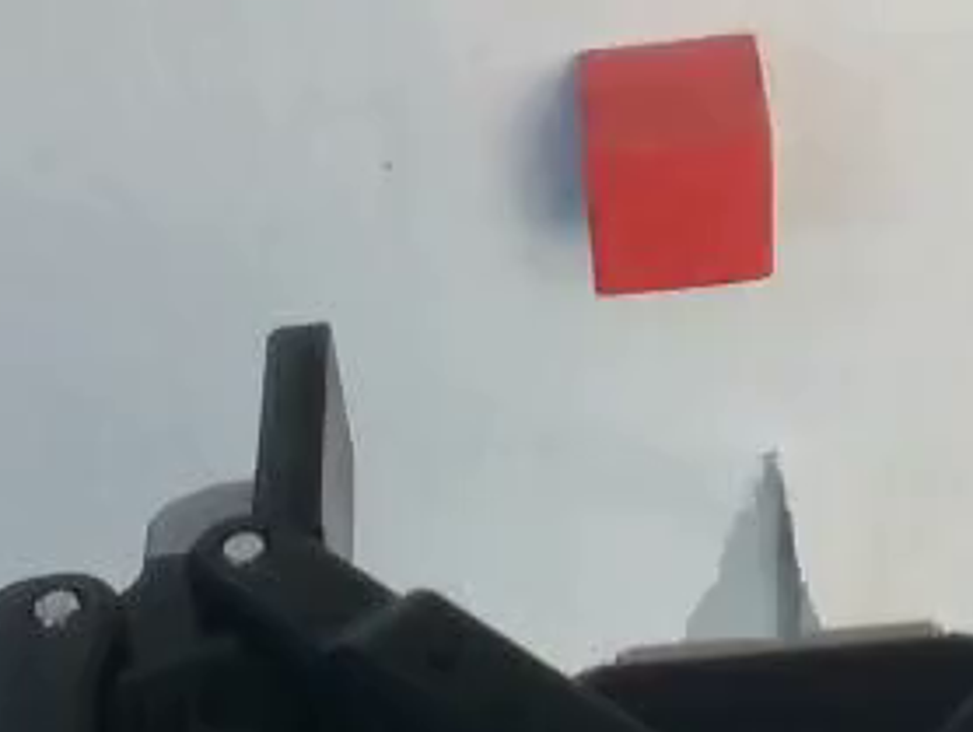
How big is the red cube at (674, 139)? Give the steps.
Actual size: about 6.7 cm
Opposite edges: (665, 44), (689, 288)
Size in the image = sqrt((689 - 665)^2 + (288 - 44)^2) = 245 px
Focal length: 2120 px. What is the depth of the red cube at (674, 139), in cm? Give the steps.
Depth = focal length * actual size / size in the image = 2120 * 6.7 / 245 = 58.0 cm
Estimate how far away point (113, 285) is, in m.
0.655
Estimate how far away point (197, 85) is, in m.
0.603
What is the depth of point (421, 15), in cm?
58.5
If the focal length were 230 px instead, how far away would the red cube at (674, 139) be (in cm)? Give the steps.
Depth = focal length * actual size / size in the image = 230 * 6.7 / 245 = 6.3 cm
